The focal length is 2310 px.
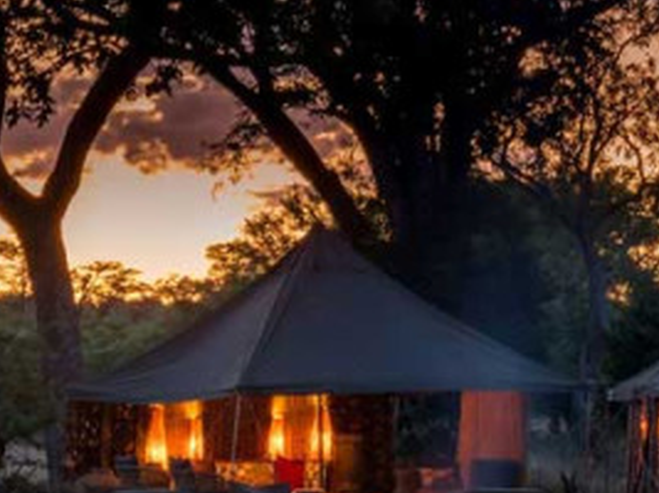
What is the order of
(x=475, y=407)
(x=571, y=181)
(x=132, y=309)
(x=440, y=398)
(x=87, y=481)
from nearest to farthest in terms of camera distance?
(x=87, y=481), (x=475, y=407), (x=440, y=398), (x=571, y=181), (x=132, y=309)

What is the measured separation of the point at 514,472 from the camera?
2340cm

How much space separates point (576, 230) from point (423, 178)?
1060 cm

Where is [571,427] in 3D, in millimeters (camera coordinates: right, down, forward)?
(4285, 3223, 40887)

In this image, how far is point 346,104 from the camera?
2779 centimetres

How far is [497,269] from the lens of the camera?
1189 inches

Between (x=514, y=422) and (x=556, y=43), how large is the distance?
19.3 ft

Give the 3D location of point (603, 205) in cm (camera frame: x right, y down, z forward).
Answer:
(512, -76, 4310)

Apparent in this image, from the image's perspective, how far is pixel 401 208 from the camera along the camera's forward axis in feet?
92.8

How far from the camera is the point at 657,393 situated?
2345 cm

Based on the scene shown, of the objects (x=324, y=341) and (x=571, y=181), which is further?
(x=571, y=181)

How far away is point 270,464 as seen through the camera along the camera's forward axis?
80.6 ft

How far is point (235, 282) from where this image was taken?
63.2 metres

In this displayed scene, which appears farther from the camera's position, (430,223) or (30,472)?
(430,223)

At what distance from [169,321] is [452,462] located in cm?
3944

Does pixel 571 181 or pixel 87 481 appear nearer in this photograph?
pixel 87 481

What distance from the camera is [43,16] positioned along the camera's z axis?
82.5ft

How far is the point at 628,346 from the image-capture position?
3533cm

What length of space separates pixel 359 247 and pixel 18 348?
9271mm

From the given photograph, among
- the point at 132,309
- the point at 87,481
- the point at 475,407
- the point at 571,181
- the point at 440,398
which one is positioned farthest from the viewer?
the point at 132,309

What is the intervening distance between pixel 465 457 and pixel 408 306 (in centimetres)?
222

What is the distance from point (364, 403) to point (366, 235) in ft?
12.3

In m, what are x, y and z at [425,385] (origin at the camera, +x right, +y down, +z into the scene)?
(0.92, 1.34, 22.23)
